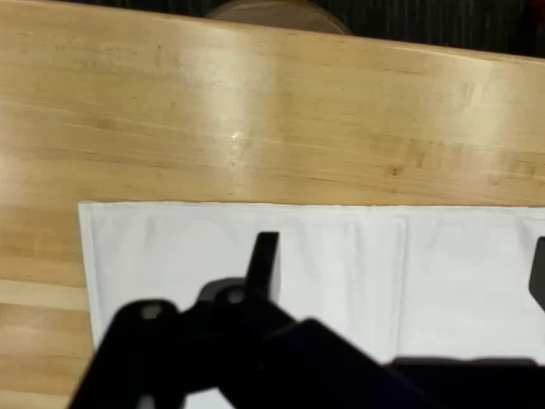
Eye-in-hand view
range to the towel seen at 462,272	419 millimetres.
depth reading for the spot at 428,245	415 millimetres.
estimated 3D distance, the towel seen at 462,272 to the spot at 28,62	426 millimetres.
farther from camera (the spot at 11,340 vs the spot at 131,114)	The spot at 11,340.
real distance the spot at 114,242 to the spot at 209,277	93 millimetres.
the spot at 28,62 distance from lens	417 millimetres.
